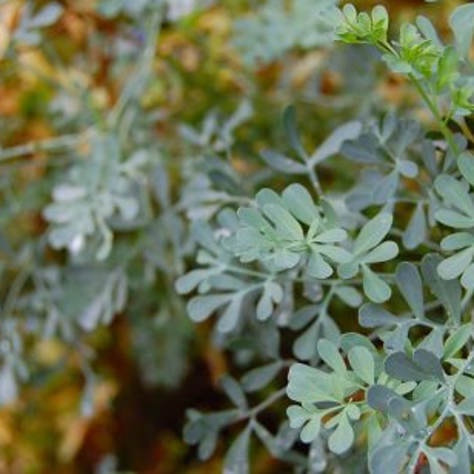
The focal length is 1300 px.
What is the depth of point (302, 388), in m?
0.364
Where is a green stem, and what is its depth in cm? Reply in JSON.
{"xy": [427, 100], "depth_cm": 38.7}
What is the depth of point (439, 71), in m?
0.384
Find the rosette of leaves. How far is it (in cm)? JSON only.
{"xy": [414, 57], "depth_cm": 37.9}
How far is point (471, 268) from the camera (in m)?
0.375
